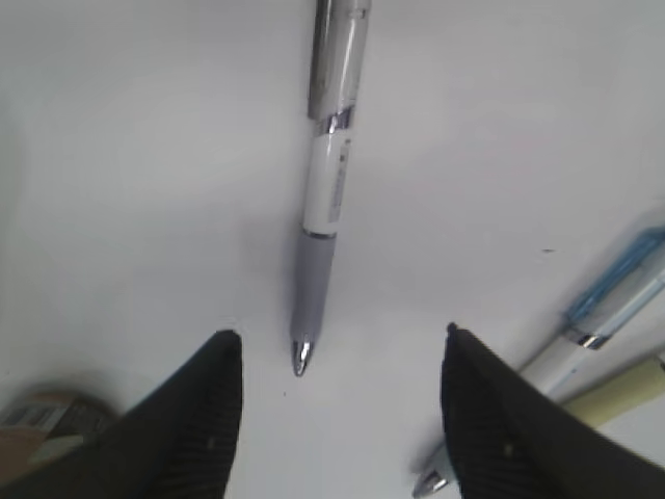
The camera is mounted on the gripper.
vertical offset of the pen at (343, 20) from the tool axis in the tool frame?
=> 7.7 cm up
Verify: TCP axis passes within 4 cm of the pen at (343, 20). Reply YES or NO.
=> NO
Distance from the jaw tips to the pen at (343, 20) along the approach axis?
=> 5.9 cm
